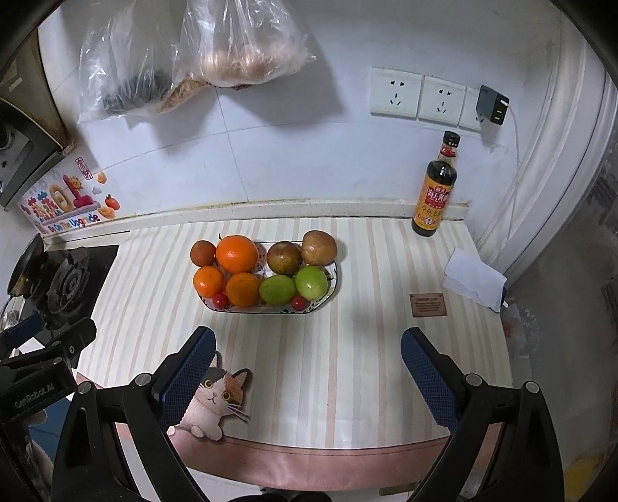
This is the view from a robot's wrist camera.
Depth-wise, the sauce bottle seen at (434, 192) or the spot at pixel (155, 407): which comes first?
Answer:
The spot at pixel (155, 407) is closer.
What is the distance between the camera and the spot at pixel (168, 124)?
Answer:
That's 353 millimeters.
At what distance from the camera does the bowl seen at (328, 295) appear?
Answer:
Estimated at 401 millimeters.
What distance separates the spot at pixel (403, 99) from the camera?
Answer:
Depth: 307 millimeters.
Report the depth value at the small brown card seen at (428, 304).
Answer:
Somewhere near 402 millimeters.
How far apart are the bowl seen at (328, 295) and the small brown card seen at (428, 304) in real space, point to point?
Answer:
Around 191 millimeters.
